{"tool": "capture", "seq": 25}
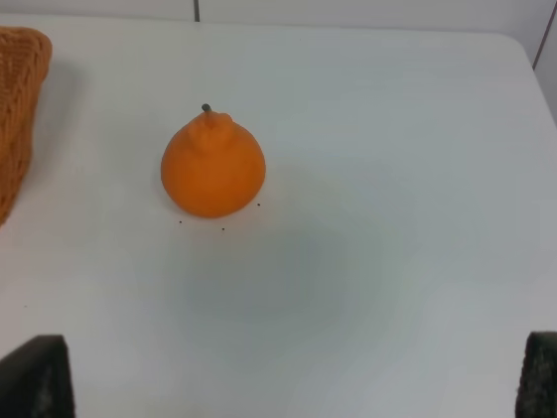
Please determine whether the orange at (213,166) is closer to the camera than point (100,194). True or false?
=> True
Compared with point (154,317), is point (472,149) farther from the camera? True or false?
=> True
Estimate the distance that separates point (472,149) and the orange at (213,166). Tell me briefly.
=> approx 238 mm
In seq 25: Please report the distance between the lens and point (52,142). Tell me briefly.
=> Roughly 563 mm.
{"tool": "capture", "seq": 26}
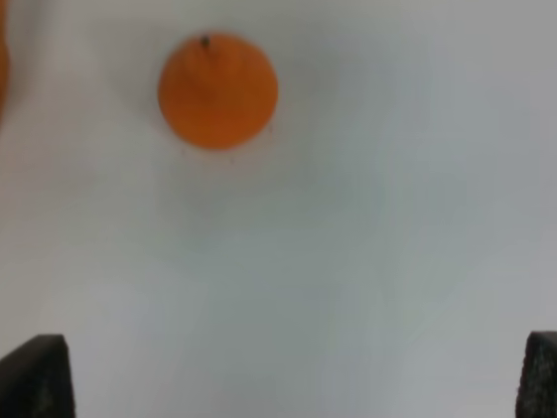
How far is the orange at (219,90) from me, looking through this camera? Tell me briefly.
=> 392 mm or so.
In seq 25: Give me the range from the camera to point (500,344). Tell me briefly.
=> Somewhere near 405 mm.
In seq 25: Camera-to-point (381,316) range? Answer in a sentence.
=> It's roughly 423 mm from the lens.
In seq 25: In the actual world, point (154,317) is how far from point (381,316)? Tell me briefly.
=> About 162 mm, straight-line.
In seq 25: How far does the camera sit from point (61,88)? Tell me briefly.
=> Approximately 621 mm.
